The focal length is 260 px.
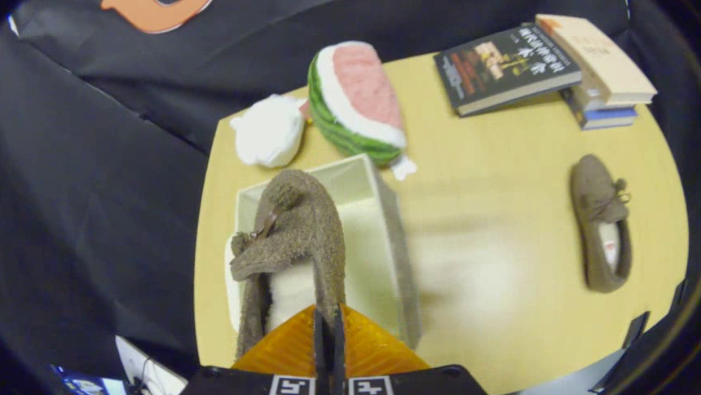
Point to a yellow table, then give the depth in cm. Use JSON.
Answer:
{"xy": [502, 219], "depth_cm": 35.7}

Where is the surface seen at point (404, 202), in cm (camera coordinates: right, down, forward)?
(9.0, 1.0, 43.0)

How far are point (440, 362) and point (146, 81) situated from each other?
3.567 feet

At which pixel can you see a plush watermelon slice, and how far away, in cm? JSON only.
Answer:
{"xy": [358, 100], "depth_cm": 37.6}

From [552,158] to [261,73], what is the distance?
76.4 centimetres

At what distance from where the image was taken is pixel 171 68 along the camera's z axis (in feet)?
1.811

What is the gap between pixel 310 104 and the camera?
1.411ft

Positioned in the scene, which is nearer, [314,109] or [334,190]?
[334,190]

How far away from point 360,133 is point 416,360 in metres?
0.346

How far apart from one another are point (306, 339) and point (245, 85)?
80.7cm

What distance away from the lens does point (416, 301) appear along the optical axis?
13.73 inches

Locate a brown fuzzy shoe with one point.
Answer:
(290, 235)

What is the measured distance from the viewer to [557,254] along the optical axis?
296 millimetres

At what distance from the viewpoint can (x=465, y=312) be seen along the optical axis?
326 millimetres

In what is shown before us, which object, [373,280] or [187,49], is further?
[187,49]

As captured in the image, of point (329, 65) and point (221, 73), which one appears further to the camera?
point (221, 73)

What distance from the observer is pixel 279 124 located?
18.47 inches

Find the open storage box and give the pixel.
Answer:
(392,235)

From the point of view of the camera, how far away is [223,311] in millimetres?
463

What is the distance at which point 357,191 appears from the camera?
0.383 metres

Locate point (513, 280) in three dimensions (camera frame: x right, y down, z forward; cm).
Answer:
(24.3, 14.2, 31.5)
